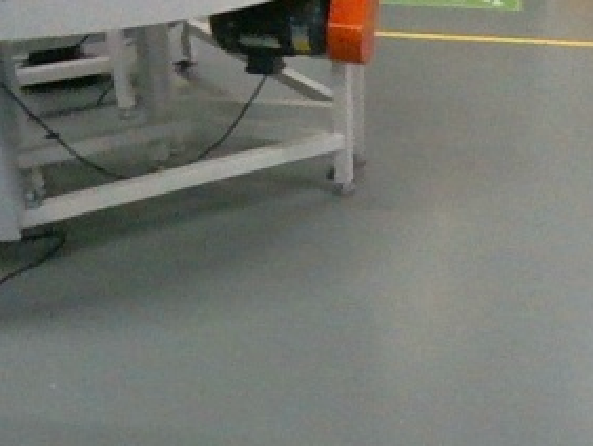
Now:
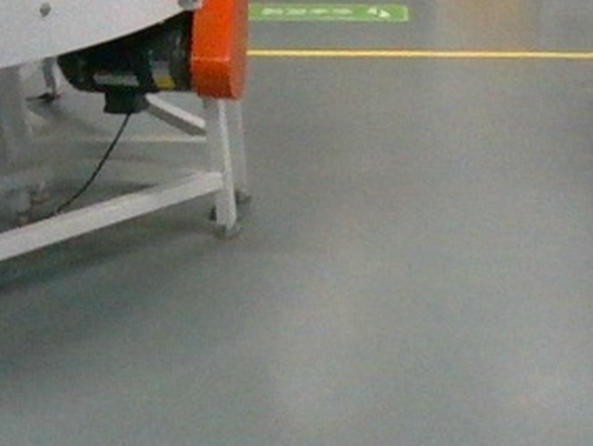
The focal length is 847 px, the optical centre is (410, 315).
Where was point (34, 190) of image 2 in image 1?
[172, 143]
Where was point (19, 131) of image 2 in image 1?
[165, 88]
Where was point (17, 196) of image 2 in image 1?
[158, 147]
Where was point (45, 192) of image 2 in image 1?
[181, 145]
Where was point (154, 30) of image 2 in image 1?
out of view
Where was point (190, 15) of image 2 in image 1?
out of view
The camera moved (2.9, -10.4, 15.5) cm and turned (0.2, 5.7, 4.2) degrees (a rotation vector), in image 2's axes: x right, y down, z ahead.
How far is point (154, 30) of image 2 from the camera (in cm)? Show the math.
Match in image 1: out of view, so can't triangulate
Estimated depth ~ 175.1 cm
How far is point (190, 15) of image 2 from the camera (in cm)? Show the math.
Match in image 1: out of view, so can't triangulate
Estimated depth ~ 177.8 cm
